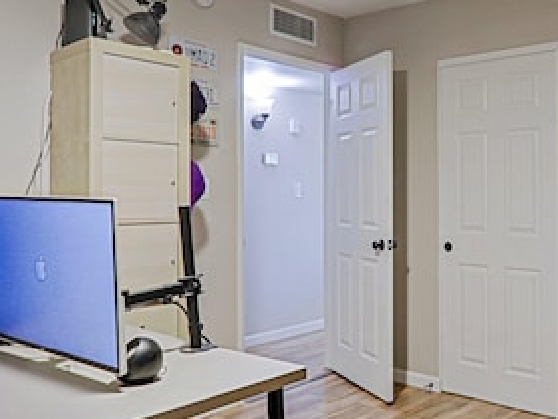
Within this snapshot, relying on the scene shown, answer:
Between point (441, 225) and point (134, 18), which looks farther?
point (441, 225)

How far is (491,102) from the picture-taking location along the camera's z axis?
3.40 metres

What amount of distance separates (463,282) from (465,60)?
1.35 m

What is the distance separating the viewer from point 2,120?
9.38 feet

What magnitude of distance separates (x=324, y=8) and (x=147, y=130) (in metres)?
1.78

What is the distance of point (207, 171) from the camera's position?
11.4 feet

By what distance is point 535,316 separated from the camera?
3.23 metres

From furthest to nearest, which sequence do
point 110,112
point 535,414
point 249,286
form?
point 249,286 > point 535,414 > point 110,112

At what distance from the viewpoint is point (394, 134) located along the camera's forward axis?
3.86 meters

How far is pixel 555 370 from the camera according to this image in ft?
10.3

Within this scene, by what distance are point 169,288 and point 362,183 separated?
2.13 m

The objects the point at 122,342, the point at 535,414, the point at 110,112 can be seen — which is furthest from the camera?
the point at 535,414

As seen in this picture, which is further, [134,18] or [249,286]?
[249,286]

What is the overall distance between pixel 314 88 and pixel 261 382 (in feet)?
13.8

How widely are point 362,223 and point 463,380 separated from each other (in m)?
1.14

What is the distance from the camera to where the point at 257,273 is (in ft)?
17.0

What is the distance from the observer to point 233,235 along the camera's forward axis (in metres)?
3.55

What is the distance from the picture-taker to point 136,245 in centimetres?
280

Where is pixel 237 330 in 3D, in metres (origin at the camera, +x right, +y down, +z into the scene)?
(-0.21, 0.68, 3.56)

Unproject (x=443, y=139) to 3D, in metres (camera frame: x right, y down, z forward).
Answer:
(1.02, -0.43, 3.64)

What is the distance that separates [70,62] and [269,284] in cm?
287

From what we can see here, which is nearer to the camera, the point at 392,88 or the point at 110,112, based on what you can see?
the point at 110,112

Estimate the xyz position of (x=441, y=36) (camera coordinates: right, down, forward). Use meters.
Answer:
(1.01, -1.07, 3.64)
